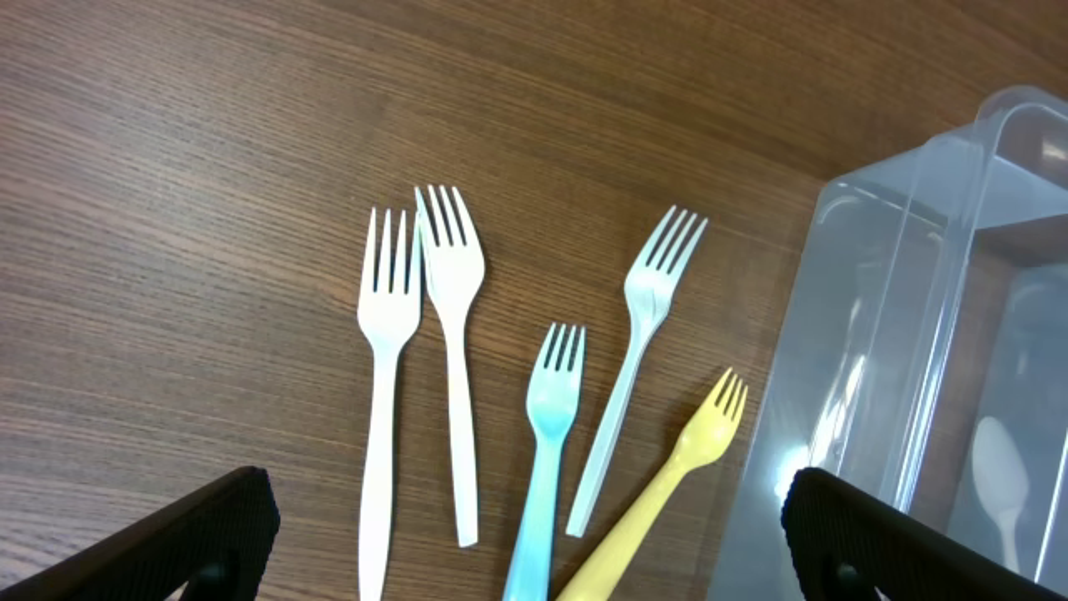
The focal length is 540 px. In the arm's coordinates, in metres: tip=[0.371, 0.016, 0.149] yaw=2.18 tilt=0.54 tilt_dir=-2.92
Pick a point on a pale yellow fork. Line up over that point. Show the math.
Pale yellow fork: at (706, 436)
Spot straight below the gripper: (454, 388)
Gap right in the image ≈ 0.126 m
Gap up in the image ≈ -0.026 m
Image right, in the arm's axes = (cos(yaw), sin(yaw)) = (cos(2.18), sin(2.18)) = (-0.572, 0.820)
Image up, in the arm's axes = (-sin(yaw), cos(yaw)) = (-0.820, -0.572)
Move = gap right × image right + gap up × image up = 0.126 × (-0.572, 0.820) + (-0.026) × (-0.820, -0.572) = (-0.051, 0.118) m
Goal = tip + move = (0.371, 0.016) + (-0.051, 0.118) = (0.320, 0.134) m
Distance to move = √((-0.051)² + 0.118²) = 0.129 m
Lined up already (within 0.02 m)? 0.129 ≥ 0.02, so no
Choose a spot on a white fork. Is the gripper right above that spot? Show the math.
White fork: at (391, 294)
Spot straight below the gripper: (454, 388)
Gap right in the image ≈ -0.029 m
Gap up in the image ≈ 0.042 m
Image right, in the arm's axes = (cos(yaw), sin(yaw)) = (cos(2.18), sin(2.18)) = (-0.572, 0.820)
Image up, in the arm's axes = (-sin(yaw), cos(yaw)) = (-0.820, -0.572)
Move = gap right × image right + gap up × image up = -0.029 × (-0.572, 0.820) + 0.042 × (-0.820, -0.572) = (-0.018, -0.048) m
Goal = tip + move = (0.371, 0.016) + (-0.018, -0.048) = (0.353, -0.032) m
Distance to move = √((-0.018)² + (-0.048)²) = 0.051 m
Lined up (within 0.02 m)? 0.051 ≥ 0.02, so no
